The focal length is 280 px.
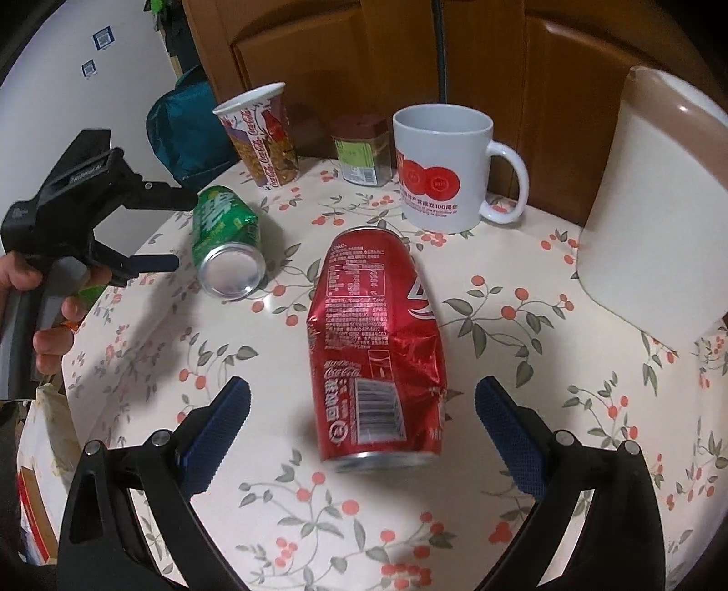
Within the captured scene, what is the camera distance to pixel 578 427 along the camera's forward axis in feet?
0.45

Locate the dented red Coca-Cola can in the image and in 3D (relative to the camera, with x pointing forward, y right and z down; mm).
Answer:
(375, 350), at (148, 8, 26)

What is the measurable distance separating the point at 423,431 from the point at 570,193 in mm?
286

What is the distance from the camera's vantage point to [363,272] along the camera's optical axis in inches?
6.83

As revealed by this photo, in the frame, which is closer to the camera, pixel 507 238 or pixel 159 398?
pixel 159 398

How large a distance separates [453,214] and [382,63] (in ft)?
0.64

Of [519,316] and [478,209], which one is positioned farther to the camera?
[478,209]

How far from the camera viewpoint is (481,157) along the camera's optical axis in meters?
0.19

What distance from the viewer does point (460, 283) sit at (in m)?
0.22

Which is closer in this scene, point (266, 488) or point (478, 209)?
point (266, 488)

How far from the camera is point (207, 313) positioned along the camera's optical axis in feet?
0.78

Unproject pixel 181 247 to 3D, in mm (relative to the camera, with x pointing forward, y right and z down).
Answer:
(318, -242, -73)

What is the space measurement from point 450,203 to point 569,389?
177 mm

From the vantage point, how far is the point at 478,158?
0.19m

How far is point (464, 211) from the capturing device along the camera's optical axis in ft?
0.75

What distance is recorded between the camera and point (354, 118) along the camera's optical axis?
0.27 metres

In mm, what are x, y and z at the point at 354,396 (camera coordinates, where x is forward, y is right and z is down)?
(128, -3, 45)

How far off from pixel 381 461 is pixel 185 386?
18.1 cm
